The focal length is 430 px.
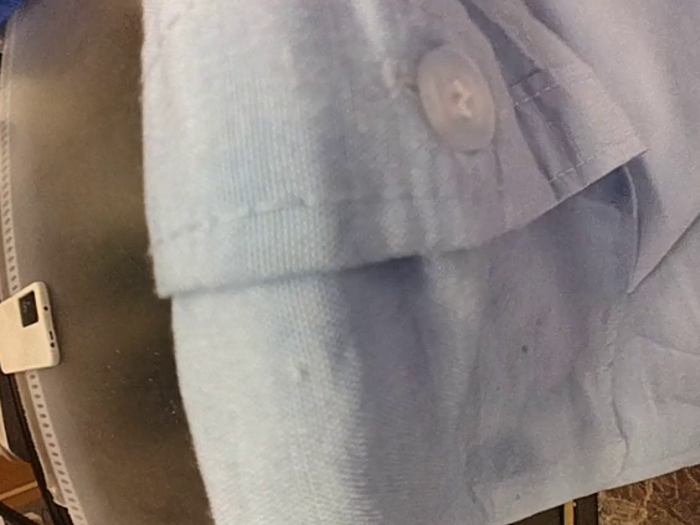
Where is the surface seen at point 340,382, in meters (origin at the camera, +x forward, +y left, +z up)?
(0.062, 0.001, -0.018)

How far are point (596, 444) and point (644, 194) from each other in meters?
0.098

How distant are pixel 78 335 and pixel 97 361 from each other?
3.2 cm

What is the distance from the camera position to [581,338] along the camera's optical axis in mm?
142

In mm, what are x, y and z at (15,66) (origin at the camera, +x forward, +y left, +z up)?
(365, 401, 242)

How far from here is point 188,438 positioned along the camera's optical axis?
25.0cm

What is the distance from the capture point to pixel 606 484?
0.138 m

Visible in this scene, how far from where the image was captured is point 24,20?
363mm

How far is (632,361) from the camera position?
13.8 cm

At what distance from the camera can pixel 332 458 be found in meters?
0.061

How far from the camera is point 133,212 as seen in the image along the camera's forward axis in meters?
0.262

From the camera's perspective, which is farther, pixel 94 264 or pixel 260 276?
pixel 94 264

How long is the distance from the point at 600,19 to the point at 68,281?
15.58 inches

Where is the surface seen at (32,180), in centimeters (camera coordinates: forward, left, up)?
(33.2, 31.0, 8.2)

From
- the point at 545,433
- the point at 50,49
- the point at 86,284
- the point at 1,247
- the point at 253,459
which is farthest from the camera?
the point at 1,247

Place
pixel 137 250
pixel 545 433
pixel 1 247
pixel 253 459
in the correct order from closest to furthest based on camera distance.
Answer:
pixel 253 459 < pixel 545 433 < pixel 137 250 < pixel 1 247

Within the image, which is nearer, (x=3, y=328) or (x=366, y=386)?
(x=366, y=386)

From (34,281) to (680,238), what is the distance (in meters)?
0.481

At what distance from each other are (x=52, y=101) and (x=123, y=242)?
0.194 metres

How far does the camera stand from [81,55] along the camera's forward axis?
29.5 centimetres

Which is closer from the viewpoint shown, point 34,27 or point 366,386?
point 366,386

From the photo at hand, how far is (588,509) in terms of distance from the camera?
15.5 centimetres

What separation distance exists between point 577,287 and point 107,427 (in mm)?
343
